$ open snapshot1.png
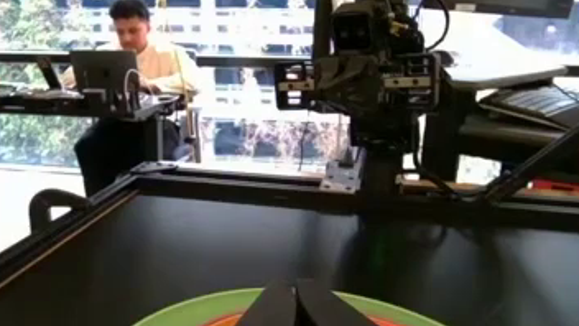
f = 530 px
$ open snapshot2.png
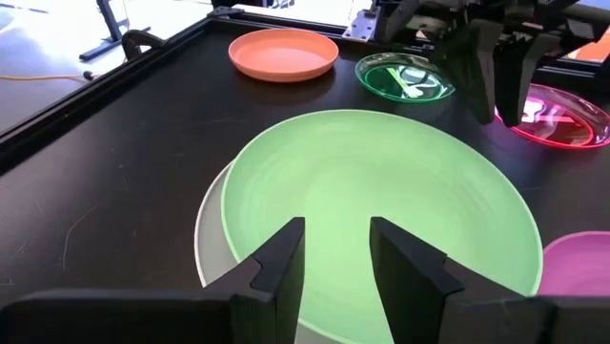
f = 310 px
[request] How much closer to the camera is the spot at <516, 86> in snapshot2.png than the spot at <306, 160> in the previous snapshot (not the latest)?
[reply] 3.04 m
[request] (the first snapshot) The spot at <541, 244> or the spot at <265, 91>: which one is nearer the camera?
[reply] the spot at <541, 244>
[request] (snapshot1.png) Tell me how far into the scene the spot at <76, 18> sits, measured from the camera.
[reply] roughly 3.22 m
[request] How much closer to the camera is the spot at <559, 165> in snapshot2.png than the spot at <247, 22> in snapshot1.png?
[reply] 2.84 m
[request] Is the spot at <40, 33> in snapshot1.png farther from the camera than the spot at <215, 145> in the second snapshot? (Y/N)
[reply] Y
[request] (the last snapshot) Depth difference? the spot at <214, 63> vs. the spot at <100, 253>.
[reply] roughly 0.26 m
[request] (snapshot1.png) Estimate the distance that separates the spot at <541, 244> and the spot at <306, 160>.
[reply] roughly 2.68 m
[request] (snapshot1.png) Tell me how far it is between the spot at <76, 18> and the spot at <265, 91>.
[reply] roughly 1.24 m
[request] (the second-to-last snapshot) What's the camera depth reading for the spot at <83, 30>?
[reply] roughly 3.23 m
